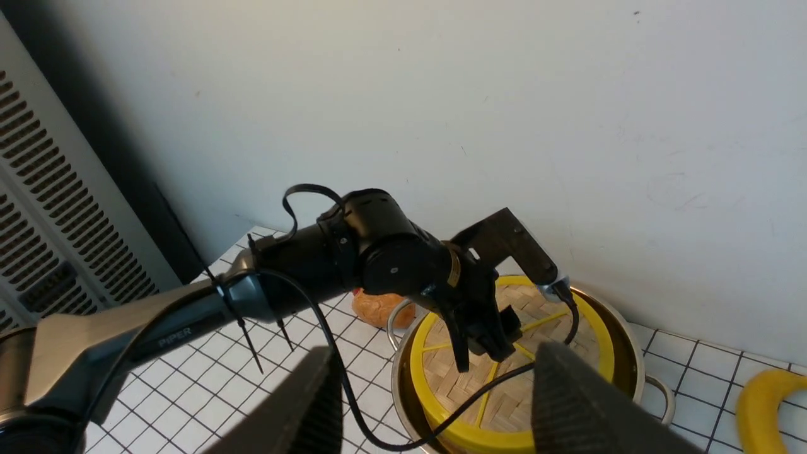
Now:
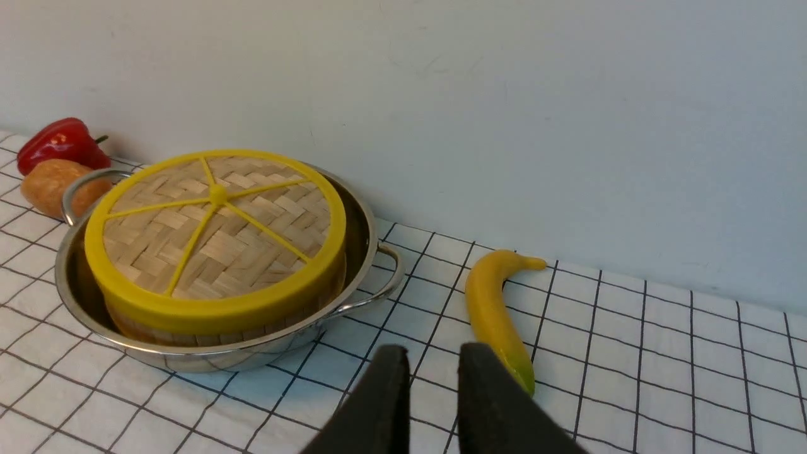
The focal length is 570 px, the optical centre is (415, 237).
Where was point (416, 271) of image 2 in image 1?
[682, 387]
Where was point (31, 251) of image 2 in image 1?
[363, 356]
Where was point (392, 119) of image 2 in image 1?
[651, 246]
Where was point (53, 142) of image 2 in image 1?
hidden
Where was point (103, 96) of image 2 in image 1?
hidden
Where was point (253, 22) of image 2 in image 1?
[521, 175]
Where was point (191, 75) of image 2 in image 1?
[469, 211]
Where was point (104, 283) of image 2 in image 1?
[429, 410]
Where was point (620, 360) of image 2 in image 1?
out of view
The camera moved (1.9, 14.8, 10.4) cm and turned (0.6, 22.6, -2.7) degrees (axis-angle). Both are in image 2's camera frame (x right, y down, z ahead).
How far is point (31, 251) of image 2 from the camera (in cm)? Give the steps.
Same point in image 1: (363, 356)
Lens distortion: small
Without the rotation = (363, 356) rotated by (-0.6, -22.6, 2.7) degrees = (107, 369)
Disparity in y = 369 - 251 = 118 px
Pixels from centre = 369 - 237 = 132 px
Depth = (focal length · move down - pixels from centre · move ahead) / disparity = (570 · 14.8 - 132 · 10.4) / 118 = (8436 - 1372.8) / 118 = 7063.2 / 118 = 59.9 cm
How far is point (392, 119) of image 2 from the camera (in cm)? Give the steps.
Same point in image 1: (651, 246)
Lens distortion: small
Without the rotation = (651, 246) rotated by (-0.6, -22.6, 2.7) degrees = (413, 256)
Disparity in y = 256 - 119 = 137 px
Pixels from centre = 256 - 237 = 19 px
Depth = (focal length · move down - pixels from centre · move ahead) / disparity = (570 · 14.8 - 19 · 10.4) / 137 = (8436 - 197.6) / 137 = 8238.4 / 137 = 60.1 cm
